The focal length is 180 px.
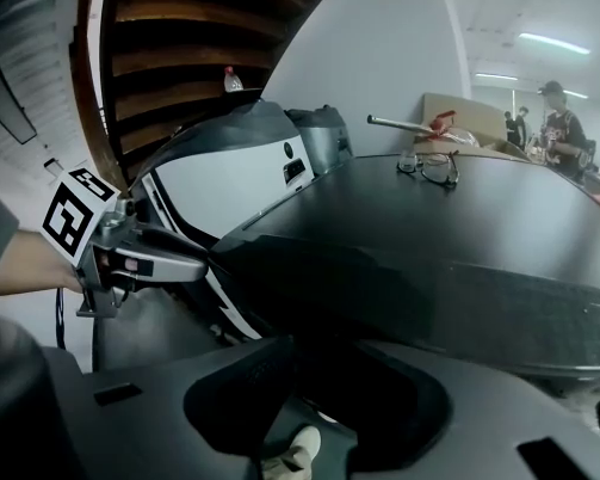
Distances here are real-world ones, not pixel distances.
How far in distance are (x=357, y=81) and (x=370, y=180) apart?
1.366 metres

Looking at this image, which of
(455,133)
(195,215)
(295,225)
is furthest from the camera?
(455,133)

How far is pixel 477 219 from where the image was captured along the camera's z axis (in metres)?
0.122

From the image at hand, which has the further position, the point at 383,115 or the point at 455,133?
the point at 383,115

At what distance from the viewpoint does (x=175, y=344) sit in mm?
1082

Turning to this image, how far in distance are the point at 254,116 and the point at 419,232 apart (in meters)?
0.500

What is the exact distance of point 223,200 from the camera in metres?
0.433

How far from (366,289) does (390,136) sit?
150.3 cm

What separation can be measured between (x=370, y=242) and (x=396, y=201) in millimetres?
81

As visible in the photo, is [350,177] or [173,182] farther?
[173,182]

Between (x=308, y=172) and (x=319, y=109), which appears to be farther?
(x=319, y=109)

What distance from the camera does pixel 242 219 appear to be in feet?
1.510

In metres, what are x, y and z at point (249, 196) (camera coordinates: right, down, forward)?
(-0.129, -0.111, 0.449)

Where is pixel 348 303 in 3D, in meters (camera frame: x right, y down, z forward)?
(0.030, 0.040, 0.106)

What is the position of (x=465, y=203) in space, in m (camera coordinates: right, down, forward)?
(0.171, -0.040, 0.140)

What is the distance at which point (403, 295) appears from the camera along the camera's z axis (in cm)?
9.9

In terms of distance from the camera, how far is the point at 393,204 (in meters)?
0.176

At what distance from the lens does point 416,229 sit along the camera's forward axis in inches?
5.28

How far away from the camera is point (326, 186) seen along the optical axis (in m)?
0.297

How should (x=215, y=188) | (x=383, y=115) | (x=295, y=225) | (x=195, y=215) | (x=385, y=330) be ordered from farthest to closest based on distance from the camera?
(x=383, y=115)
(x=195, y=215)
(x=215, y=188)
(x=295, y=225)
(x=385, y=330)

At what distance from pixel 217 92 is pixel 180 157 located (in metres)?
1.246

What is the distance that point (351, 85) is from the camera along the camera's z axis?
1078 millimetres

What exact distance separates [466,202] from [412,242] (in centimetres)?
9.7
